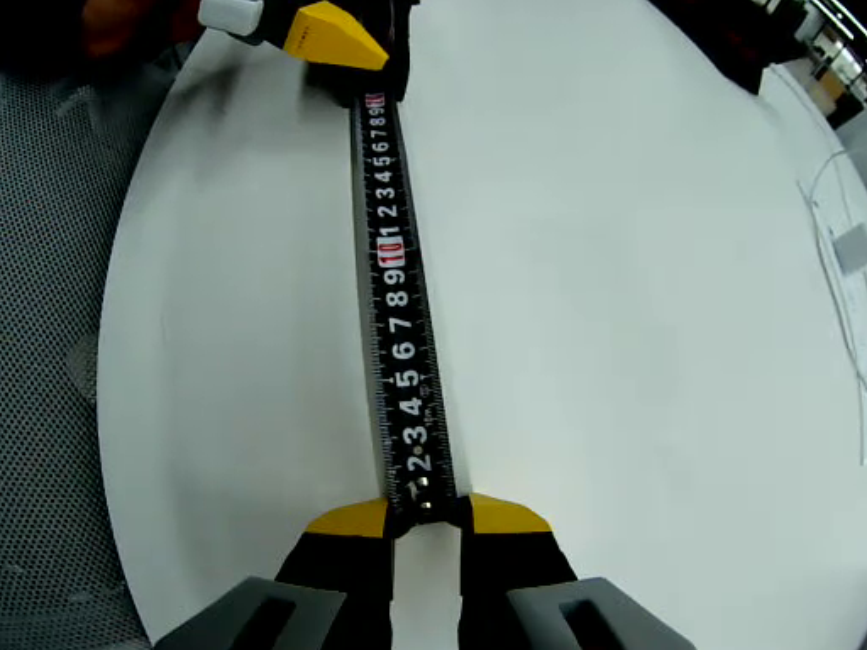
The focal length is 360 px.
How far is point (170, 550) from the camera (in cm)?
11.2
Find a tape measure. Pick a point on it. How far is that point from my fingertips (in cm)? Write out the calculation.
Where the fingertips would meet: pixel (436, 483), depth ≈ 12.5 cm
Tape measure: pixel (402, 361), depth ≈ 12.0 cm
Ahead = object depth − fingertip depth = 12.0 − 12.5 = -0.5 cm
Right of the fingertips ≈ -1.2 cm
Down from the fingertips ≈ -4.8 cm
Straight-line distance = √(ahead² + right² + down²) = √((-0.5)² + (-1.2)² + (-4.8)²) = 5.0 cm
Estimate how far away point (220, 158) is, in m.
0.168
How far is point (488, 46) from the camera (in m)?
0.198
